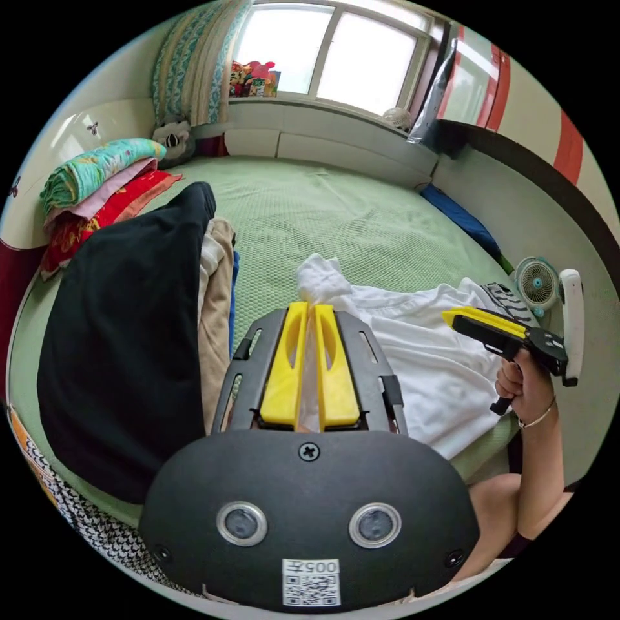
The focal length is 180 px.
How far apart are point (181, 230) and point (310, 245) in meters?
0.285

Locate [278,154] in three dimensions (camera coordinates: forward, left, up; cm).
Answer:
(104.6, 25.8, 122.3)

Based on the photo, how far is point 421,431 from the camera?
0.682 ft

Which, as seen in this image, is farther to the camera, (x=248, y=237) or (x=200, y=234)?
(x=248, y=237)

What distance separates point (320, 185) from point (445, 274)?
684 millimetres

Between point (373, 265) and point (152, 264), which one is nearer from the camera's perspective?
point (152, 264)

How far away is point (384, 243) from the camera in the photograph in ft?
1.563

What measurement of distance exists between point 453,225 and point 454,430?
125.1cm

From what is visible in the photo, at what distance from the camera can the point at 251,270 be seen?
0.323 m

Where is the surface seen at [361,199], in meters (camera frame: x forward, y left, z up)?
(0.720, -0.229, 0.527)

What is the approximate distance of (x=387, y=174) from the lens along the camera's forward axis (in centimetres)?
123.4

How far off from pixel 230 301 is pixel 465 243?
1.138 meters

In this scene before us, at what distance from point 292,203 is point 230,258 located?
42.6 cm

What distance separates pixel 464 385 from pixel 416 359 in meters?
0.120

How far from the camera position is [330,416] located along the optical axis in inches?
2.50

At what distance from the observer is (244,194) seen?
0.539 metres

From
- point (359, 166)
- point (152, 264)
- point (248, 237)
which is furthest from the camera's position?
point (359, 166)

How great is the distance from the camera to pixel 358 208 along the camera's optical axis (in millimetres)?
630

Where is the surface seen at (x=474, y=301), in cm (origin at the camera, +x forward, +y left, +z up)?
(36.7, -43.3, 3.5)

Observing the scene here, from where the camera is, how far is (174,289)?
0.492 ft

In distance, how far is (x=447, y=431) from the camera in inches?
8.14

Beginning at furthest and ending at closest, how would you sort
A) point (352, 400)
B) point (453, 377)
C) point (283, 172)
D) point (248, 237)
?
1. point (283, 172)
2. point (248, 237)
3. point (453, 377)
4. point (352, 400)

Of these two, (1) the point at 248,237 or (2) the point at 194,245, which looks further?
(1) the point at 248,237
